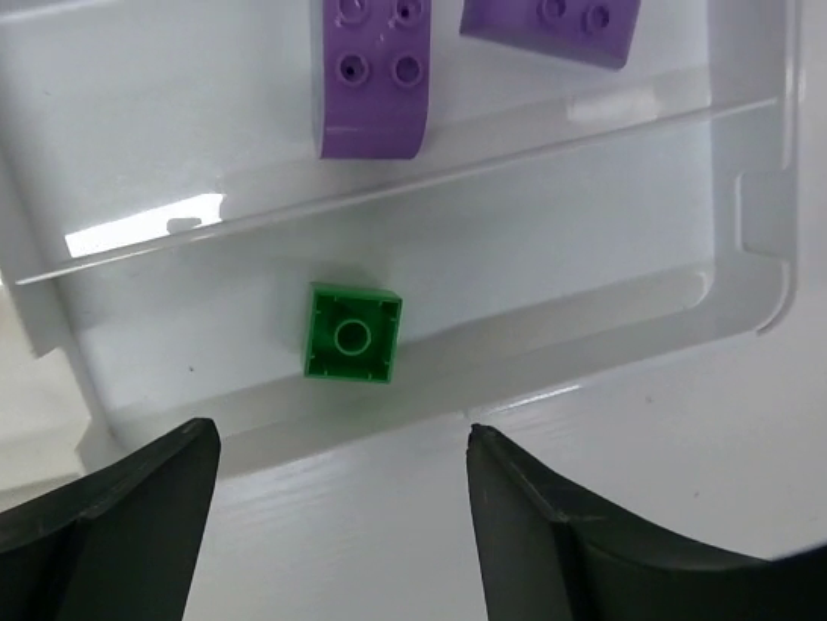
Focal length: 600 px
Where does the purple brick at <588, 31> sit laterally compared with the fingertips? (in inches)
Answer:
3.2in right.
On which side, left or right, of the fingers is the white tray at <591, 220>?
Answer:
Right.
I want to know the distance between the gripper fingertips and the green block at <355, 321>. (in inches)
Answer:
About 2.8in.
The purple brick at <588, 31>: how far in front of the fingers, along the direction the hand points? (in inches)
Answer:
About 5.1in.
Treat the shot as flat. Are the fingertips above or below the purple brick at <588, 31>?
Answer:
Below.
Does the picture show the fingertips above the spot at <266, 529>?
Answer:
Yes.
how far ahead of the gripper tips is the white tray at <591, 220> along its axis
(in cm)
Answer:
About 11.5cm.
